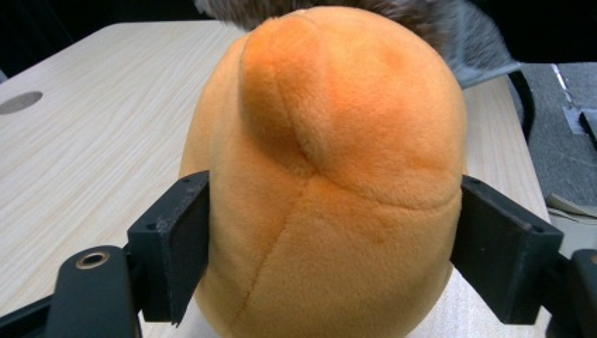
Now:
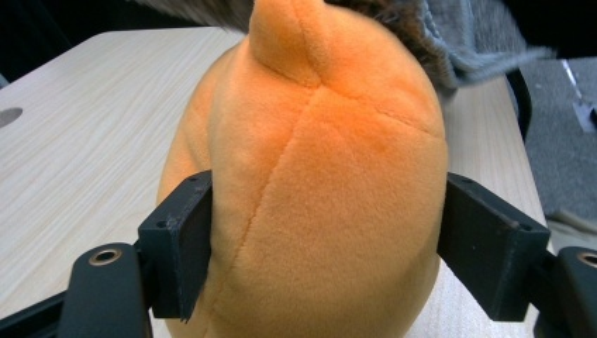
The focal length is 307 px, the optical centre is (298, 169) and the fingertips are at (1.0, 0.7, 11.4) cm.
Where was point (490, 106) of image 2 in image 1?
[491, 103]
